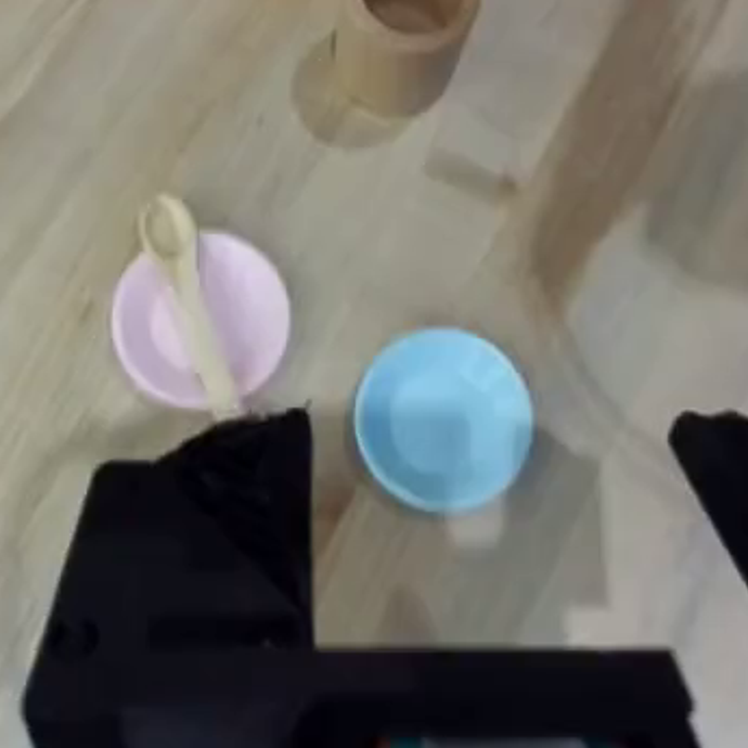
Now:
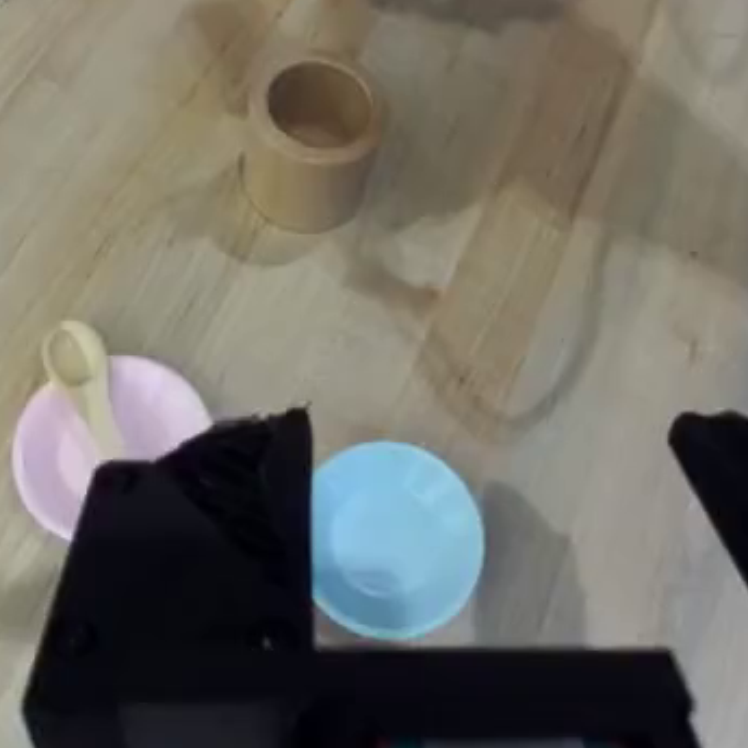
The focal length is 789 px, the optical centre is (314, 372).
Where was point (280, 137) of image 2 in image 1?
[370, 19]
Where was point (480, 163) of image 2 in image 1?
[577, 48]
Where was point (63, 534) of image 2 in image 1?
[155, 389]
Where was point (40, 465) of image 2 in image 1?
[135, 328]
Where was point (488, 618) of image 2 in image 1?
[527, 495]
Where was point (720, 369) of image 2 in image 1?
out of view
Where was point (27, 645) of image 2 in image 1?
hidden
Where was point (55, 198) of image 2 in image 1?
[154, 71]
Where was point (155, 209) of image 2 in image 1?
[247, 86]
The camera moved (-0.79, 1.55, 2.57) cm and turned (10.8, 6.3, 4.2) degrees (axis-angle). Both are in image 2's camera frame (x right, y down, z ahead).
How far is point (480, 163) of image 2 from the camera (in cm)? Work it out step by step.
Same point in image 1: (577, 48)
Lens distortion: small
Without the rotation = (577, 48) rotated by (-10.8, -6.3, -4.2) degrees = (455, 204)
Parallax in y = 204 - 163 = 41 px
Pixels from centre = 204 - 372 = -168 px
Depth = (focal length * move down - pixels from centre * move ahead) / parallax = (789 * 1.55 - (-168) * 2.57) / 41 = (1222.95 - (-431.76)) / 41 = 1654.71 / 41 = 40.4 cm
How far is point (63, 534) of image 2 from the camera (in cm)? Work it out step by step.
Same point in image 1: (155, 389)
Lens distortion: small
Without the rotation = (155, 389) rotated by (-10.8, -6.3, -4.2) degrees = (65, 559)
Parallax in y = 559 - 534 = 25 px
Pixels from centre = 559 - 372 = 187 px
Depth = (focal length * move down - pixels from centre * move ahead) / parallax = (789 * 1.55 - 187 * 2.57) / 25 = (1222.95 - 480.59) / 25 = 742.36 / 25 = 29.7 cm
